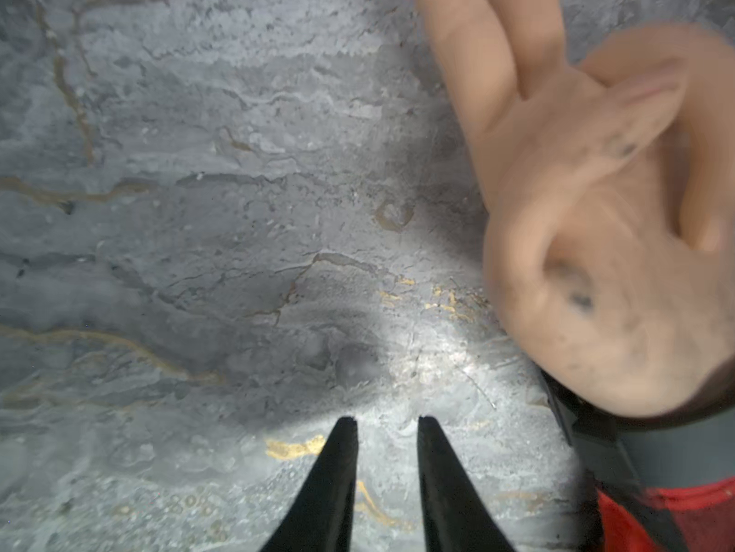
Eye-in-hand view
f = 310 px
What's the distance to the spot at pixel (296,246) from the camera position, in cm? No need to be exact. 11 cm
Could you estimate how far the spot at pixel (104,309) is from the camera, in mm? 107 mm
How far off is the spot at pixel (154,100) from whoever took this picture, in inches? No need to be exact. 4 in
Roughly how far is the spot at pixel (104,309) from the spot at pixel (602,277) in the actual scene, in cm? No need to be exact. 15 cm
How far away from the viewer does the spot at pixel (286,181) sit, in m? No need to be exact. 0.11 m
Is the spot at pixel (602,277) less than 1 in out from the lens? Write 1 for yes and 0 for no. 0
